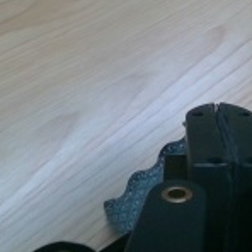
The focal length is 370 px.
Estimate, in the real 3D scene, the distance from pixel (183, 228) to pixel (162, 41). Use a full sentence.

The distance of pixel (183, 228) from pixel (162, 41) is about 12.4 centimetres.

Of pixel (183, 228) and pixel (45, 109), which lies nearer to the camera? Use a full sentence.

Of pixel (183, 228) and pixel (45, 109), the lower depth value goes to pixel (183, 228).

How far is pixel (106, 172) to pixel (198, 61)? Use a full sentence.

The segment joining pixel (106, 172) and pixel (198, 61) has a length of 6.7 centimetres.

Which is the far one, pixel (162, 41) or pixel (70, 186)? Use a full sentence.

Comparing pixel (162, 41) with pixel (70, 186), the object at greater depth is pixel (162, 41).

